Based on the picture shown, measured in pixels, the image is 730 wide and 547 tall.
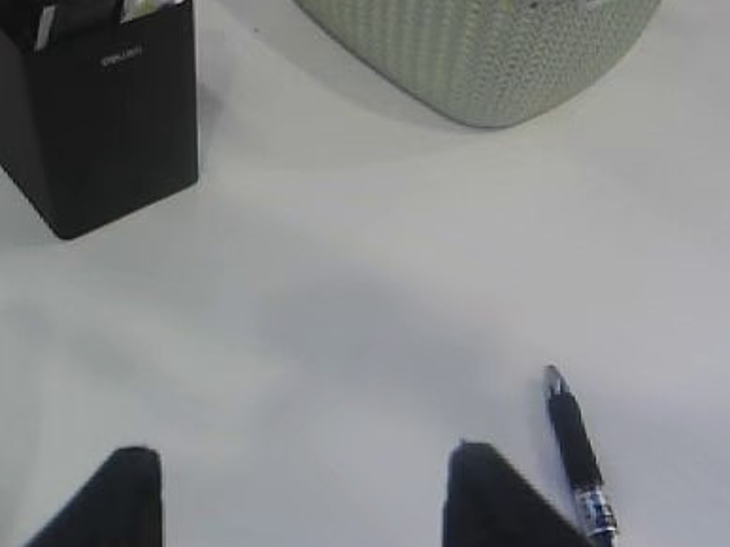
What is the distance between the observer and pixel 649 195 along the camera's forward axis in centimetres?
47.3

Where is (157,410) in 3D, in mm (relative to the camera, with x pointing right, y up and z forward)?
(-81, -54, 359)

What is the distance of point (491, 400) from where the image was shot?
1.250 ft

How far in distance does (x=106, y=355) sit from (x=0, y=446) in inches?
2.15

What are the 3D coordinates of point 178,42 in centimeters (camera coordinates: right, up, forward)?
(-7.7, 9.5, 37.7)

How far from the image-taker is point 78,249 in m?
0.409

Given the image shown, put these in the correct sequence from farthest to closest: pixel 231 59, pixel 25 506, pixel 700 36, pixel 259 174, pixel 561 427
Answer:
pixel 700 36
pixel 231 59
pixel 259 174
pixel 561 427
pixel 25 506

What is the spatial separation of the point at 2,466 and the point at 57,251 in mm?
108

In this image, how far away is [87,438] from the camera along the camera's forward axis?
1.139 feet

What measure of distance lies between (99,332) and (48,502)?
0.255 feet

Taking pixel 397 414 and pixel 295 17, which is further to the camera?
pixel 295 17

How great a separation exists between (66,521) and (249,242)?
13.07 inches

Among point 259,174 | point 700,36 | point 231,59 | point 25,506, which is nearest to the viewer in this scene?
point 25,506

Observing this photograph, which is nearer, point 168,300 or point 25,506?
point 25,506

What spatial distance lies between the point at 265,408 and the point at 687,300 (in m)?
0.197

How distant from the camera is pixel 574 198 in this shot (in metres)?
0.465

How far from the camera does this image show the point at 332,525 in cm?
33.7

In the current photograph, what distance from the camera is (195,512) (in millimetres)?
333

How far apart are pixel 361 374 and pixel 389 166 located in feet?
0.424

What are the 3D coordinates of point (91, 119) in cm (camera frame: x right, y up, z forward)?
(-11.2, 6.3, 37.2)

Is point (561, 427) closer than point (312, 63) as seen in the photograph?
Yes

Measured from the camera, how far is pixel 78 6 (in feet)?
1.050

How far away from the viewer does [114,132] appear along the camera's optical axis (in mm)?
385
